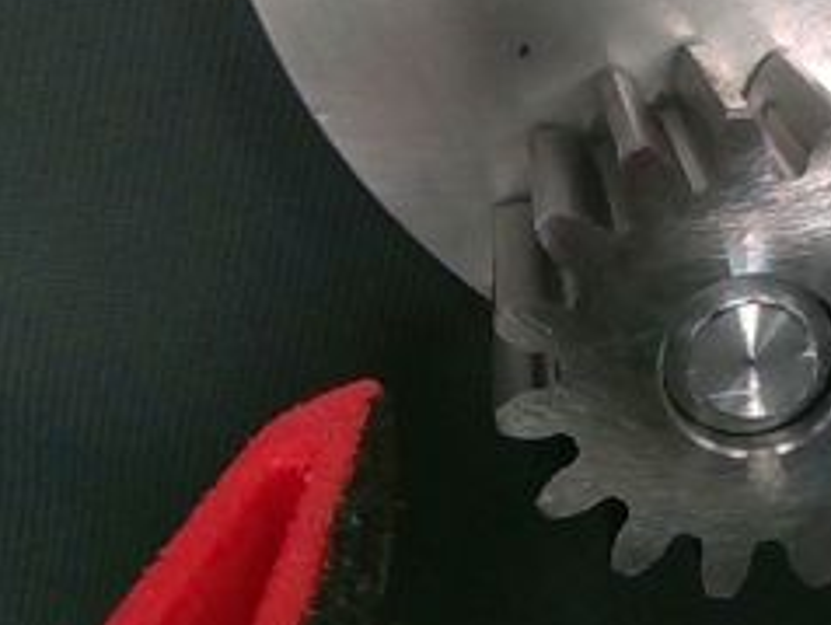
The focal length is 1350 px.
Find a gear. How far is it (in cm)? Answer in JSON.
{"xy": [727, 274], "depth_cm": 10.9}
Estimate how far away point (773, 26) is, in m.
0.131
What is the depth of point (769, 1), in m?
0.131
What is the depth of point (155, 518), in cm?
14.4
